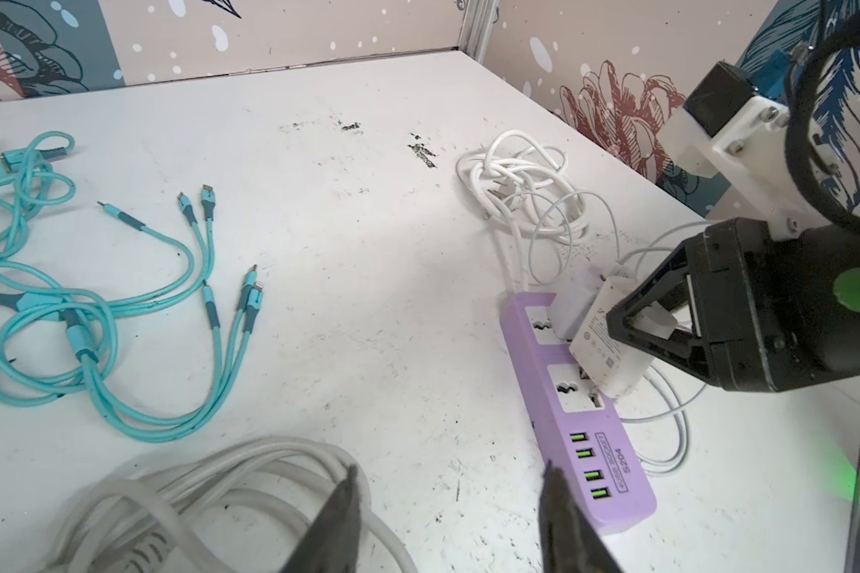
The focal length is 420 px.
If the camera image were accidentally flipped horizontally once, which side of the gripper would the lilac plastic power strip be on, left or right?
left
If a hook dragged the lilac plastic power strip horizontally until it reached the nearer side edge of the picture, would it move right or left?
right
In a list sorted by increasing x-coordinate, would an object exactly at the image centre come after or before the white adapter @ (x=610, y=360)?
before
